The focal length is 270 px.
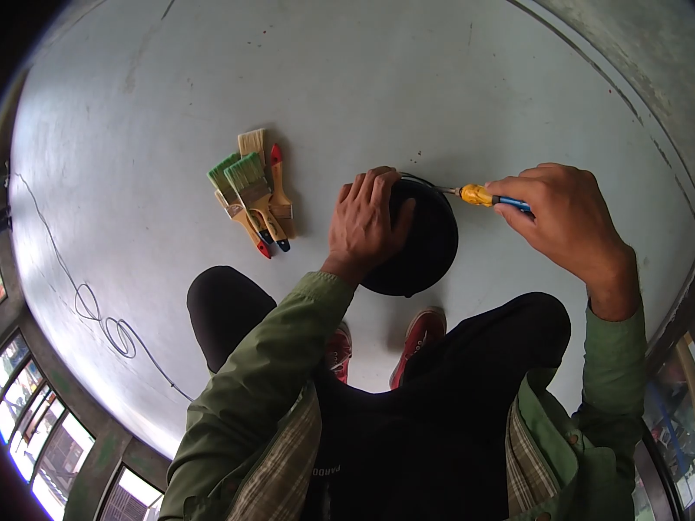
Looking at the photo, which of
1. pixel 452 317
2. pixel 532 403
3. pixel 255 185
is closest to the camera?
pixel 532 403

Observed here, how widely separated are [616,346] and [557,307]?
18.7 cm

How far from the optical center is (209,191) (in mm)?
622

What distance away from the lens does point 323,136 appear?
52.0 cm

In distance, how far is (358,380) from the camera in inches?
29.92

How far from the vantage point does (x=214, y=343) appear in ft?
1.326

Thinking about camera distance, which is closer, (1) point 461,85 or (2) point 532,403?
(2) point 532,403

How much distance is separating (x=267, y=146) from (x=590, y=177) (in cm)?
57.4

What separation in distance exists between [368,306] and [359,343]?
0.122m

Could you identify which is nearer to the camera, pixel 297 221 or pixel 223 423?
pixel 223 423

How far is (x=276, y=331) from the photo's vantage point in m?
0.297

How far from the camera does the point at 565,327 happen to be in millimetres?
298

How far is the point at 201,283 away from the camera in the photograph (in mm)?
401

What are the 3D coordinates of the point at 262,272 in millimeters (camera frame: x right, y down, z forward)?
(-222, 28, 678)

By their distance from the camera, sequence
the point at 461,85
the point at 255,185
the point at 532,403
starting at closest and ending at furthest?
the point at 532,403, the point at 461,85, the point at 255,185

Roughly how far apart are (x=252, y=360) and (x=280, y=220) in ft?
1.281

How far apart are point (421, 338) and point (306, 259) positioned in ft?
1.097

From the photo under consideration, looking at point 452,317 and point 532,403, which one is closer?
point 532,403

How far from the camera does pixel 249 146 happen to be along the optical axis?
533 millimetres

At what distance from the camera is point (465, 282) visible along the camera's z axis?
0.596 metres

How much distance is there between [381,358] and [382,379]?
83mm

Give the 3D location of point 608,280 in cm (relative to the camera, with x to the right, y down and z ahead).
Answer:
(20.2, 1.3, 13.3)

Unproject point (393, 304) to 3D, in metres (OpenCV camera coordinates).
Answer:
(0.113, 0.109, 0.651)
